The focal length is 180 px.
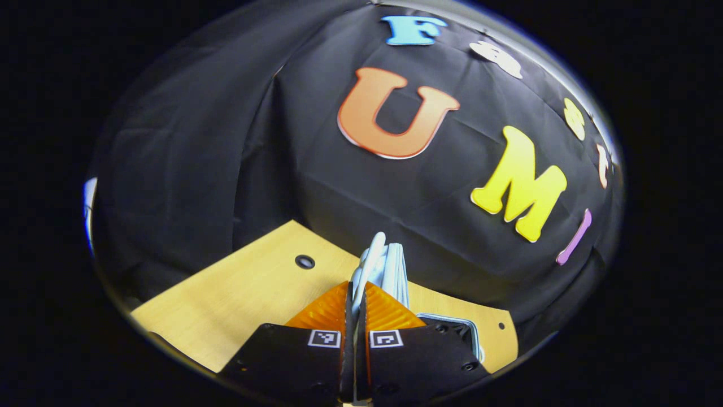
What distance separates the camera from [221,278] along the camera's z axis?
0.766 feet

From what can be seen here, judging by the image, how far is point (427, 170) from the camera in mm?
407

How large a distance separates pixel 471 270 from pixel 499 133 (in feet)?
1.512

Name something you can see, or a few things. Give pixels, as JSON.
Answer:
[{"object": "lid", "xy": [395, 265]}]

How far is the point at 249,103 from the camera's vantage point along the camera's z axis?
1.172ft

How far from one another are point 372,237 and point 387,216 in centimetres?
8.3

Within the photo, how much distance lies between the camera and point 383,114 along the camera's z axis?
39.1cm

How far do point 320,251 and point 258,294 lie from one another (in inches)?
9.11

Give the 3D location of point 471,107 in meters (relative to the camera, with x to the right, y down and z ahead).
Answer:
(0.290, -0.293, 0.333)

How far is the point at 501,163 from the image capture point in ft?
1.145

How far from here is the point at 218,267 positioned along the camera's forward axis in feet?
0.822

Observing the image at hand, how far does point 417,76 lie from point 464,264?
2.055 ft

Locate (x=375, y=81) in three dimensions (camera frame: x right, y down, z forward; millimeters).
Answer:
(41, -376, 366)

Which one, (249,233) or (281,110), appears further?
(249,233)

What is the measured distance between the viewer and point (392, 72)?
35.0 centimetres

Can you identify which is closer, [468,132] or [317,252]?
[468,132]

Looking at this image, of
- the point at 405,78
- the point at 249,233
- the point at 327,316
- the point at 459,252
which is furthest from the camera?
the point at 249,233

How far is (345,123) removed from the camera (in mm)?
413
